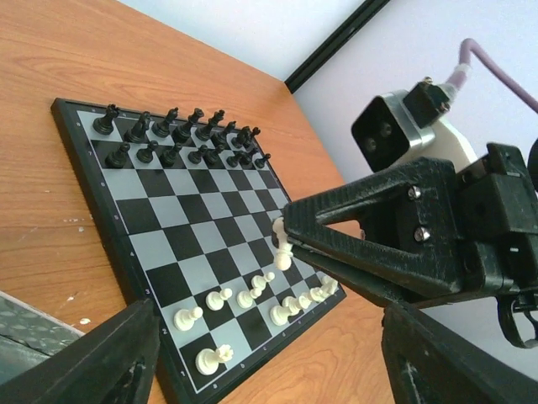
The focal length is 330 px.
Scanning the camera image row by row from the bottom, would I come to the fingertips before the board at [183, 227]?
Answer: Yep.
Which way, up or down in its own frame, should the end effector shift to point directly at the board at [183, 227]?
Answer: For pointing at the board at [183, 227], the required vertical shift in gripper coordinates is down.
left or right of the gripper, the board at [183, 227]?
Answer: Relative to the end effector, the board falls on the left.
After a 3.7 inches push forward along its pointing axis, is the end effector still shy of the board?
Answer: Yep.
